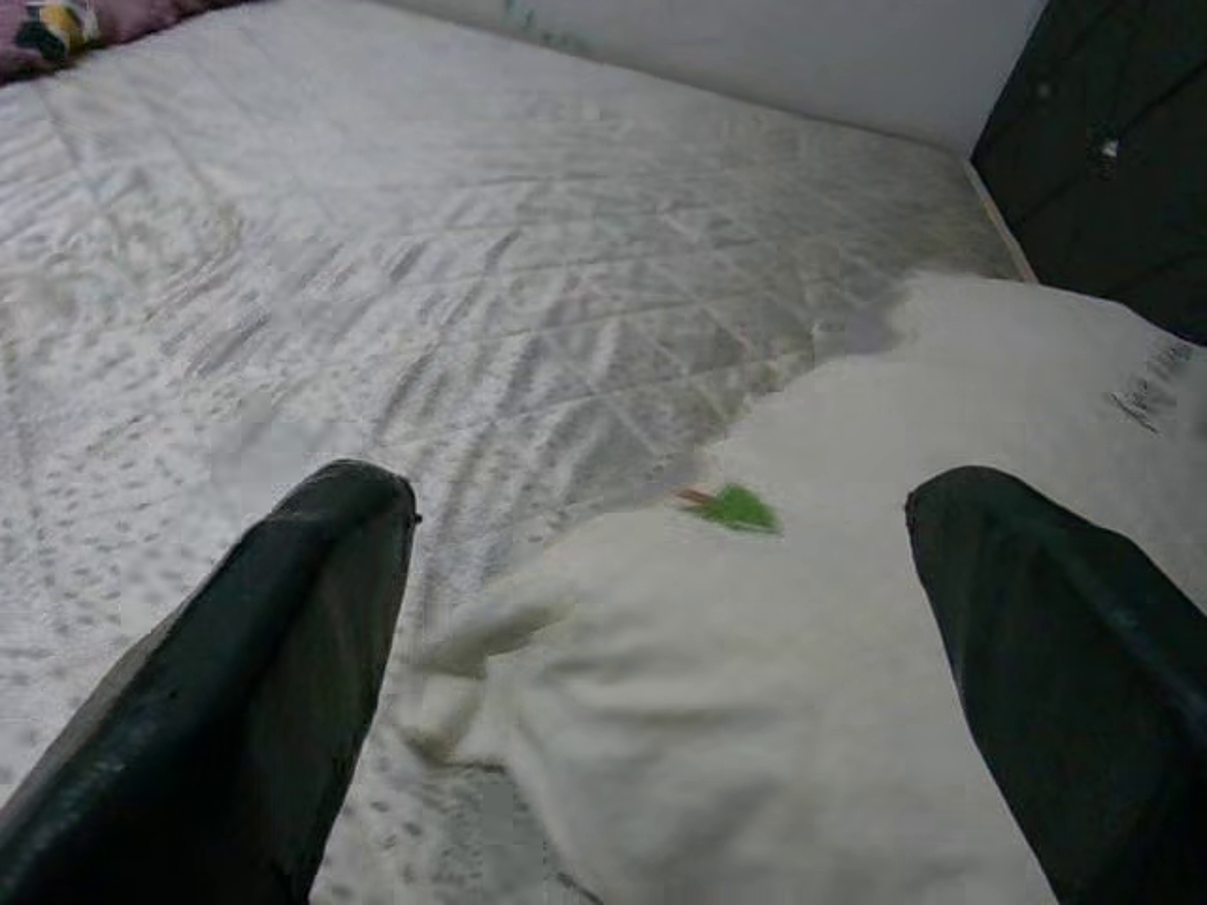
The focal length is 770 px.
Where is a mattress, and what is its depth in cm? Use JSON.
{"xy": [312, 230], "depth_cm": 73.3}
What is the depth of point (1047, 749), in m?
0.076
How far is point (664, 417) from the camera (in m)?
0.625
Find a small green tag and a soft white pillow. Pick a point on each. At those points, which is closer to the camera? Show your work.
Small green tag: at (736, 508), depth ~ 37.3 cm
Soft white pillow: at (719, 707), depth ~ 31.3 cm
Depths: 31.3 < 37.3
Closer: soft white pillow
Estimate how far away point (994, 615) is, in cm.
8.6
